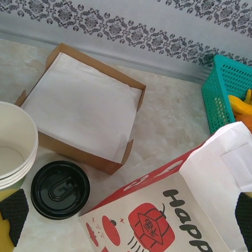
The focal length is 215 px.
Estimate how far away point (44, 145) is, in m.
0.38
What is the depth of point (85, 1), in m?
0.46
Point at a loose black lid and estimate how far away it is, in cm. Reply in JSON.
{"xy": [60, 188], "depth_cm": 34.9}
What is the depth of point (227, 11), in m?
0.51
